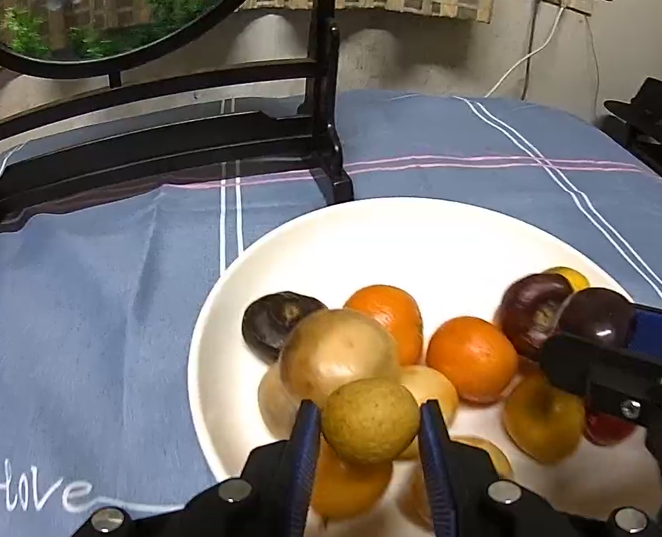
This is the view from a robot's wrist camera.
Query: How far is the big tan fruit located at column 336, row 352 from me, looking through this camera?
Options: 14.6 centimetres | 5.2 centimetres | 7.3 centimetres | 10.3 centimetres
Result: 14.6 centimetres
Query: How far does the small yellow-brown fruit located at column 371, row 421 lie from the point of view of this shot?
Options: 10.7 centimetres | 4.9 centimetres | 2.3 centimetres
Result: 10.7 centimetres
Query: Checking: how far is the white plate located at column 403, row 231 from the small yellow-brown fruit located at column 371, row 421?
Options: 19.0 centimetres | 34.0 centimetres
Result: 19.0 centimetres
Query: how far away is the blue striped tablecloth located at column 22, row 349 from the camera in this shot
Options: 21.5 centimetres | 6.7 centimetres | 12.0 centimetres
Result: 21.5 centimetres
